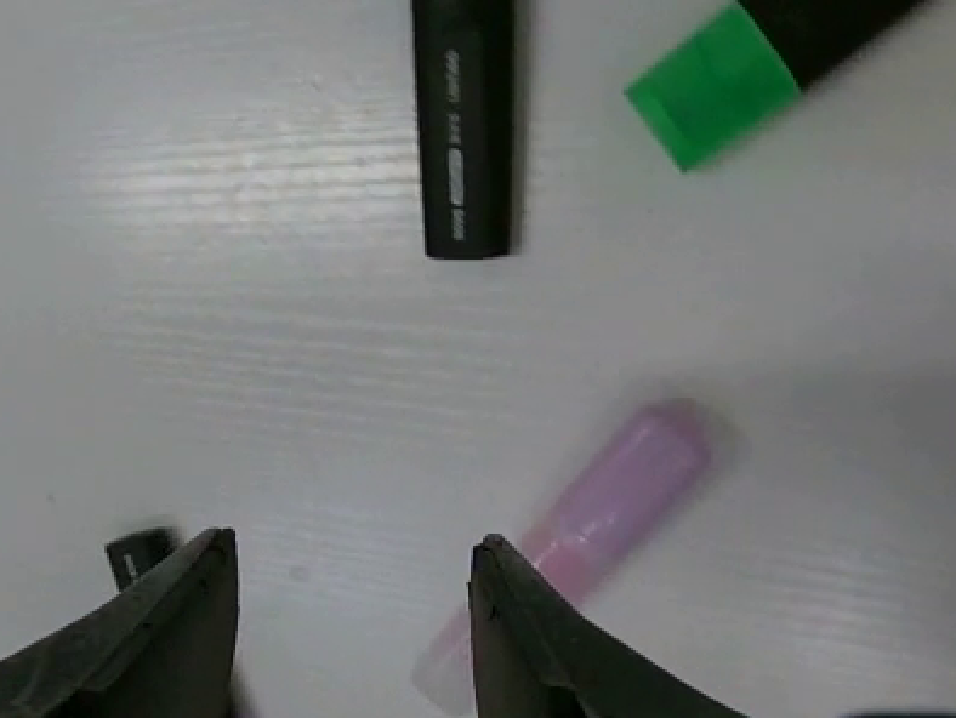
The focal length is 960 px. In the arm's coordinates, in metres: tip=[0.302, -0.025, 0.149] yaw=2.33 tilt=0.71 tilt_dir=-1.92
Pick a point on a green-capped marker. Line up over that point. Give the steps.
Green-capped marker: pixel (831, 13)
Spot straight below the gripper: (537, 388)
Error right in the image: about 0.066 m
Error up in the image: about 0.093 m
Image right, in the arm's axes = (cos(yaw), sin(yaw)) = (cos(2.33), sin(2.33)) = (-0.688, 0.725)
Image up, in the arm's axes = (-sin(yaw), cos(yaw)) = (-0.725, -0.688)
Move = error right * image right + error up * image up = 0.066 * (-0.688, 0.725) + 0.093 * (-0.725, -0.688) = (-0.113, -0.016) m
Goal = tip + move = (0.302, -0.025) + (-0.113, -0.016) = (0.189, -0.041) m
Distance to move = sqrt((-0.113)^2 + (-0.016)^2) = 0.114 m
Lined up before the move (within 0.02 m)? 0.114 >= 0.02, so no
